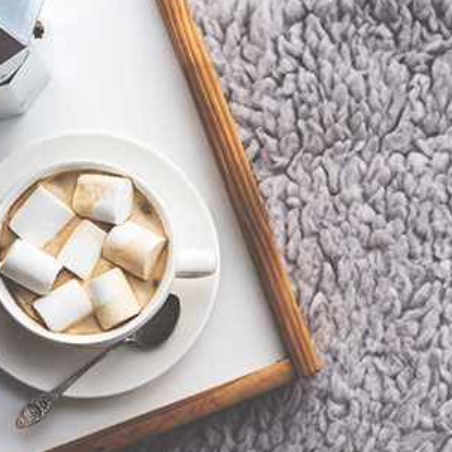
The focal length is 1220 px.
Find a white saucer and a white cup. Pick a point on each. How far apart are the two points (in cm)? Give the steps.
White saucer: at (63, 358), depth ≈ 71.9 cm
White cup: at (149, 309), depth ≈ 67.0 cm
Difference in the image plane ≈ 6.8 cm
Depth difference = 71.9 - 67.0 = 4.9 cm
Total distance = √(difference in the image plane² + depth difference²) = √(6.8² + 4.9²) = 8.4 cm
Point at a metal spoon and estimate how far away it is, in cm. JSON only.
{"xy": [136, 339], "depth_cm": 72.5}
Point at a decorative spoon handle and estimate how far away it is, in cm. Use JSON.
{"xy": [54, 394], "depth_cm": 71.0}
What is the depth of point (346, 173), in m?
0.902
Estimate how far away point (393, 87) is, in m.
0.915
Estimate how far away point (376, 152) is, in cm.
90.9
